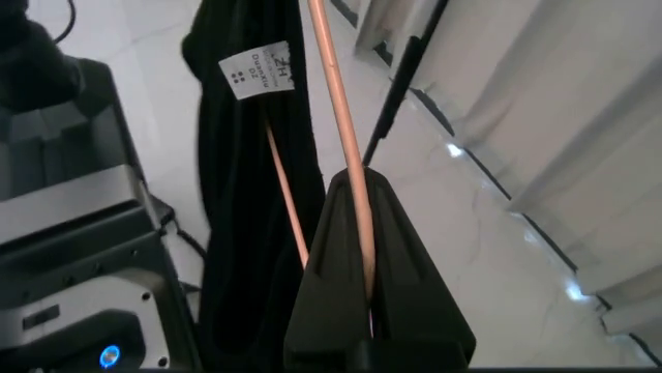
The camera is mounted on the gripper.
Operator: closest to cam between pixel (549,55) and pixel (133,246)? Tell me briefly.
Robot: Pixel (133,246), by the look of it.
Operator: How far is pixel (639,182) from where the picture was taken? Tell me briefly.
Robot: Somewhere near 1105 millimetres.
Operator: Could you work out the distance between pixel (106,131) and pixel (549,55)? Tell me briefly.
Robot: Around 1440 millimetres.
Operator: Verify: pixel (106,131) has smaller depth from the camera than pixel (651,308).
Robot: yes
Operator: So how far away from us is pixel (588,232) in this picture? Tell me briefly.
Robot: Close to 1288 millimetres.
